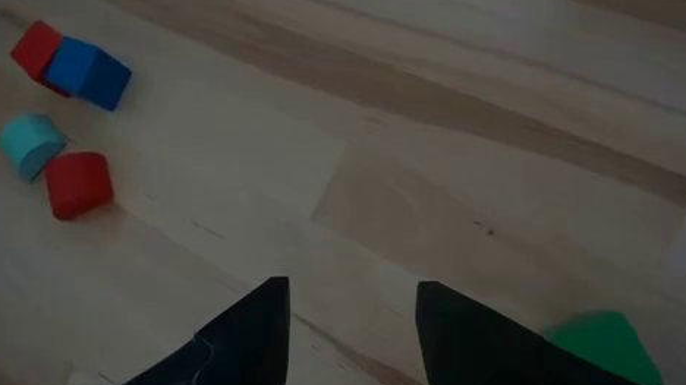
Q1. If you flipped this picture across its vertical axis, on which side of the green block at (597, 335) would the small red block at (79, 185) be: right or left?
A1. right

Q2. Drawing a vertical line through the green block at (597, 335), how many of the small red block at (79, 185) and the green block at (597, 335) lie strictly to its right in the picture: none or one?
A2. none

Q3. If a loop walks image rows from top to bottom, which of the green block at (597, 335) or the blue cube at (85, 73) does it hit first?
A3. the blue cube

Q4. To tow the blue cube at (85, 73) toward the nearer side edge of the picture, do you pull it right?
A4. no

Q5. Moving sideways at a steady speed, the blue cube at (85, 73) would exit the picture slowest by heading which way, left or right?
A5. right

Q6. Using a camera frame where z increases straight out from the lens, is the z value of the small red block at (79, 185) smaller than that of the green block at (597, 335)?
A6. no

